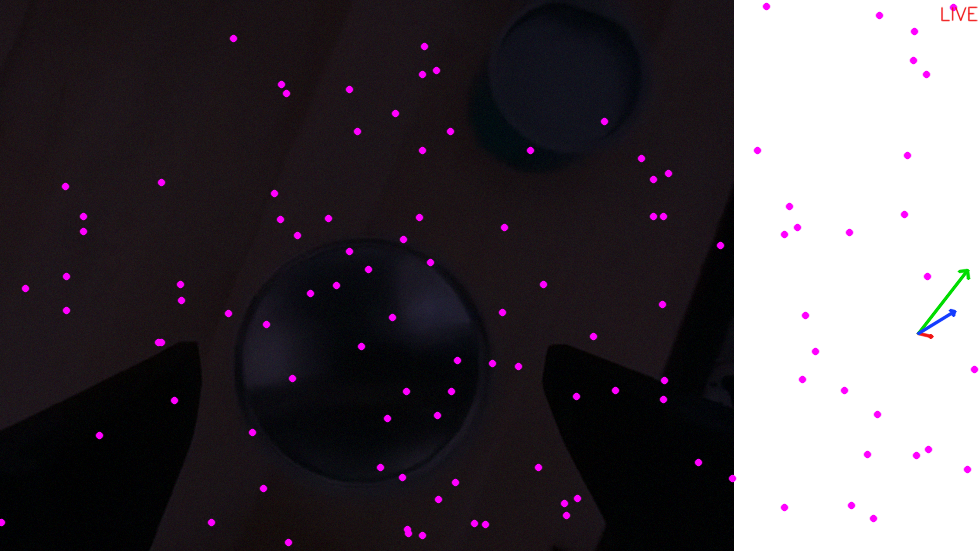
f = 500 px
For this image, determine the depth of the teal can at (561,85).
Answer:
8.1 in
